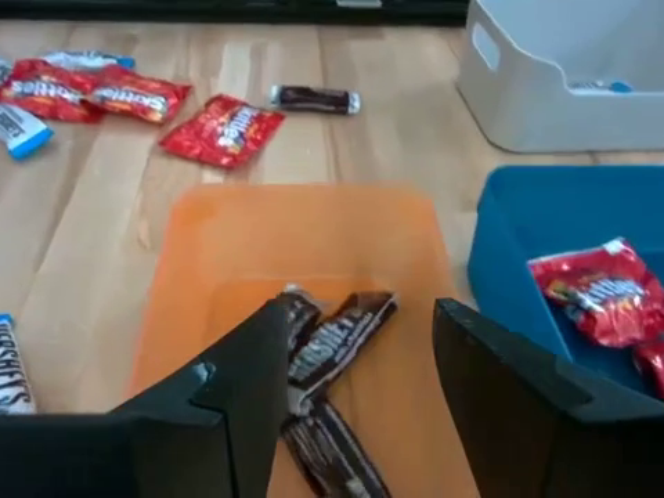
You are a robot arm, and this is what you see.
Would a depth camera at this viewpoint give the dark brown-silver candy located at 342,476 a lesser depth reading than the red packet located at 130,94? yes
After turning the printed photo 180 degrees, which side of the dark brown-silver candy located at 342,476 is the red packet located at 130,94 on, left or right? right
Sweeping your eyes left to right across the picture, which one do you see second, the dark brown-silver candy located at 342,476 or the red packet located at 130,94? the dark brown-silver candy
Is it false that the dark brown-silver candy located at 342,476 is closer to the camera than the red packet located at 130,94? no
